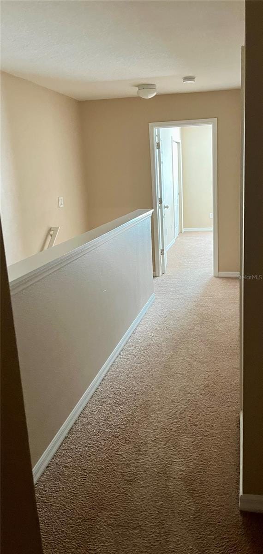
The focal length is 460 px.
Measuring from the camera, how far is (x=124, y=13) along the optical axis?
8.25 feet

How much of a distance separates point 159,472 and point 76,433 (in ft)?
1.91

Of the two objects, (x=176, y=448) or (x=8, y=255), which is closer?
(x=176, y=448)

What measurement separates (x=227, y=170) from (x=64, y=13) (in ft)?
10.7

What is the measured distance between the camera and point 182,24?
2740mm

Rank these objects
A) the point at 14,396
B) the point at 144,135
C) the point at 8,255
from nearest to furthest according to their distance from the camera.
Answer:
1. the point at 14,396
2. the point at 8,255
3. the point at 144,135

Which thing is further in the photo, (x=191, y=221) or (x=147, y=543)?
(x=191, y=221)

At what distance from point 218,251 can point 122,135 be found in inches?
72.2

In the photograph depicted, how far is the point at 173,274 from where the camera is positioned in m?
5.98

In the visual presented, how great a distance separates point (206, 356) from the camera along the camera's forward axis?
347 centimetres

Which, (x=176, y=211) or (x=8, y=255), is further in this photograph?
(x=176, y=211)

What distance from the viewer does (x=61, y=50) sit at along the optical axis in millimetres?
3123

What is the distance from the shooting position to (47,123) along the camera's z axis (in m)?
4.59

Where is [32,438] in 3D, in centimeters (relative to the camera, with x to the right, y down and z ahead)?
(-47, 77, 219)

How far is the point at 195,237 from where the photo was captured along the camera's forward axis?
8648mm

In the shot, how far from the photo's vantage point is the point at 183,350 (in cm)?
362

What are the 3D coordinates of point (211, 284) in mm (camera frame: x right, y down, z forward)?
(935, 89, 5430)

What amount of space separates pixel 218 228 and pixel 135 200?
109 cm

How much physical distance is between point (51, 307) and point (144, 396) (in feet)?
3.17

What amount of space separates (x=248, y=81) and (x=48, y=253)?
1.43 m

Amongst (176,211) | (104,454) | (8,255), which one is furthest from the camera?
(176,211)

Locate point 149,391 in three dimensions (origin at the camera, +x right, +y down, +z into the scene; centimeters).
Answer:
(12, 75, 302)

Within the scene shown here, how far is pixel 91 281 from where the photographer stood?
302cm
